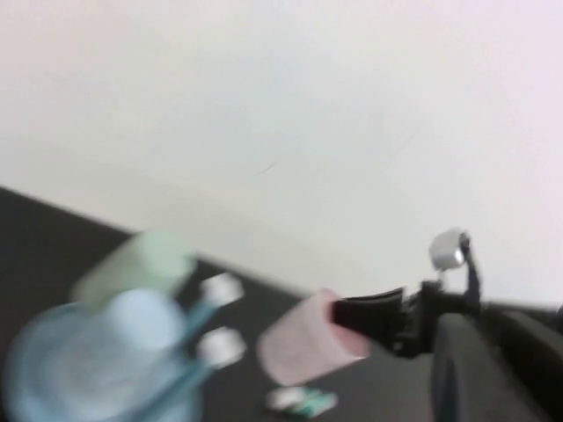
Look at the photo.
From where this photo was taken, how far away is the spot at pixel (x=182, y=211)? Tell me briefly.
Approximately 561 mm.
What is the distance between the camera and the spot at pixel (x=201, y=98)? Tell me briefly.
The depth is 481 mm.
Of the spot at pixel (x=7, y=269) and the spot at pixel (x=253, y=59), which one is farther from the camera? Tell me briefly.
My answer is the spot at pixel (x=7, y=269).
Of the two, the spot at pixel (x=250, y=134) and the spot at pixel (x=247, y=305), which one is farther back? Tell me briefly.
The spot at pixel (x=247, y=305) sits farther back.
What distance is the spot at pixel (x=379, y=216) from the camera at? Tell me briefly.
It's about 602 mm away.
